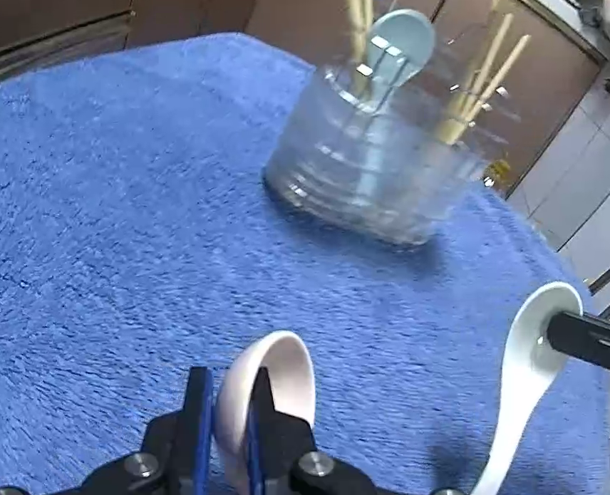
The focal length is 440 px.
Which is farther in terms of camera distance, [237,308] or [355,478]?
[237,308]

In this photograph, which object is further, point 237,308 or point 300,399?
point 237,308

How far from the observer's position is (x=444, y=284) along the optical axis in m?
0.331

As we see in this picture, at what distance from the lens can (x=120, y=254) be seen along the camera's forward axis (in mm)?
215

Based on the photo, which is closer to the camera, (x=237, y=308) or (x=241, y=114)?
(x=237, y=308)

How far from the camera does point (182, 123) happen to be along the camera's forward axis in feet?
1.063

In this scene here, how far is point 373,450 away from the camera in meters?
0.203

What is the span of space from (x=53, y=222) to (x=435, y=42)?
257mm

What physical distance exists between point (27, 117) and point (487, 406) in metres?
0.373

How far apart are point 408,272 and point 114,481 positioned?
0.278 metres

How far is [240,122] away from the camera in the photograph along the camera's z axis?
0.361 metres

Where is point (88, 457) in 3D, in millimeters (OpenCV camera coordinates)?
(-82, 82, 140)

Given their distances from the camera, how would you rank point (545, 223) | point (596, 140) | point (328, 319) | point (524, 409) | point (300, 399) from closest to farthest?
point (300, 399), point (524, 409), point (328, 319), point (596, 140), point (545, 223)

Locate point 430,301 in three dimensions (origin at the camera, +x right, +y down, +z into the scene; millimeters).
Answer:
(91, 38, 307)

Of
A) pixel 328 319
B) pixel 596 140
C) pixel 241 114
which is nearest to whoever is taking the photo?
pixel 328 319

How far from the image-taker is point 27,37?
39.6cm

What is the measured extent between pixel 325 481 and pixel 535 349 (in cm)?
15.5

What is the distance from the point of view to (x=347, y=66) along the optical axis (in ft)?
0.821

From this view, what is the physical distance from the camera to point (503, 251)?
42.2 cm

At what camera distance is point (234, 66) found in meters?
0.441

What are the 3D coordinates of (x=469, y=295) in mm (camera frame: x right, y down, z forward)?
(135, 37, 337)

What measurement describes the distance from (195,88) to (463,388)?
1.076 feet

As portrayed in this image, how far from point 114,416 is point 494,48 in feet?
1.069
